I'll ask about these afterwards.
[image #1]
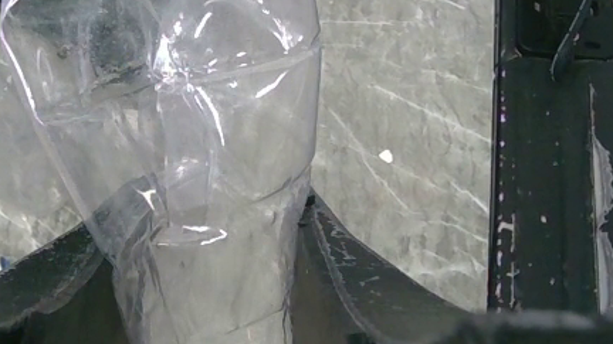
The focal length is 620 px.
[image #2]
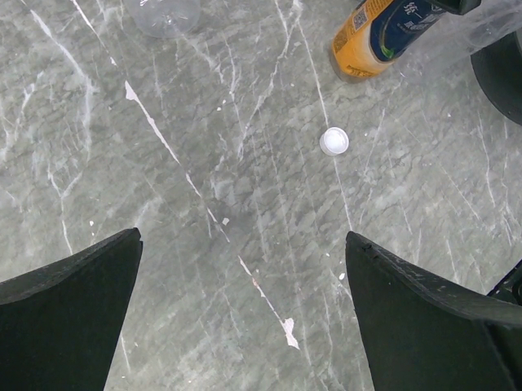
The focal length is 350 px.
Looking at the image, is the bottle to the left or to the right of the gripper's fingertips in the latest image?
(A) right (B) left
(B)

